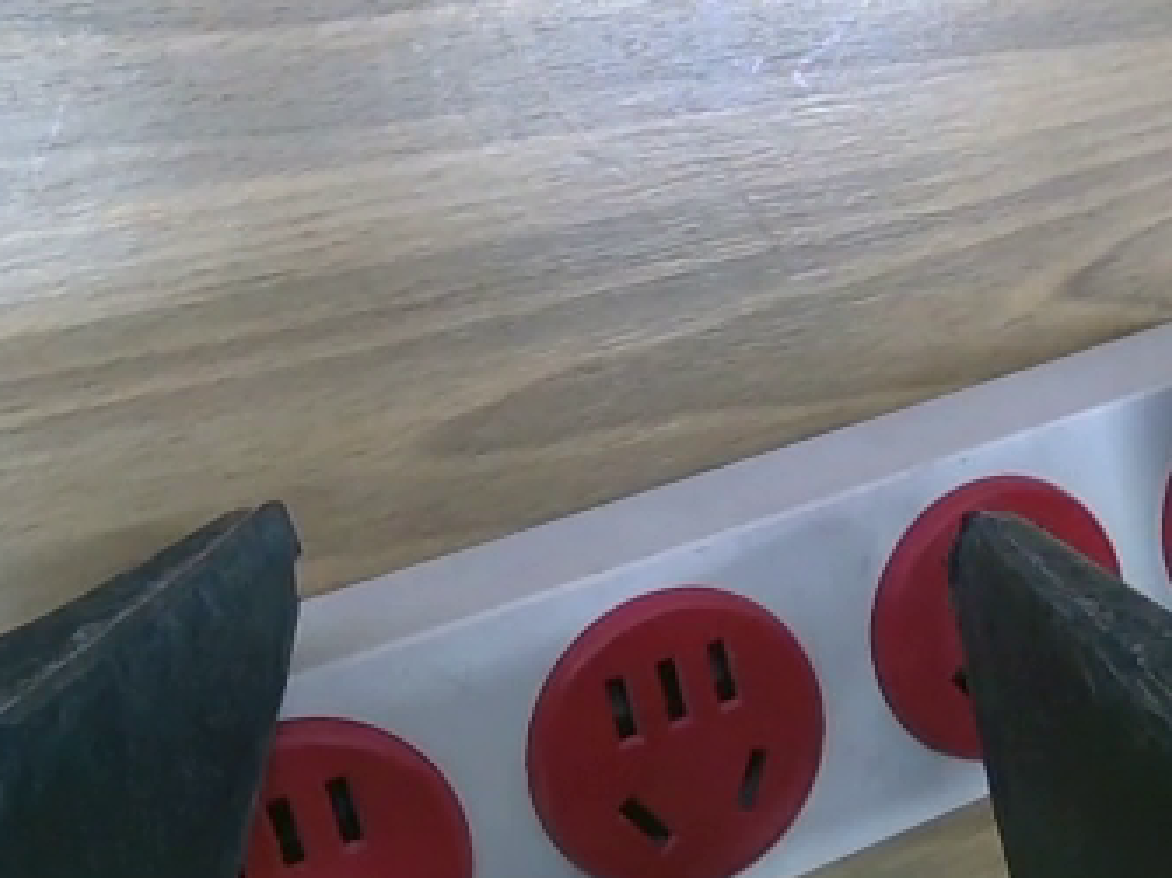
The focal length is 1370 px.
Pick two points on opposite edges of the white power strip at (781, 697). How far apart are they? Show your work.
Physical span ≈ 5.1 cm
Opposite edges: (689, 479), (847, 852)
Span in pixels = √((847 − 689)² + (852 − 479)²) = 405 px
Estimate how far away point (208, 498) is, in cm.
16.8
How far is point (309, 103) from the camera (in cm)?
16.8
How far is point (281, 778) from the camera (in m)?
0.144
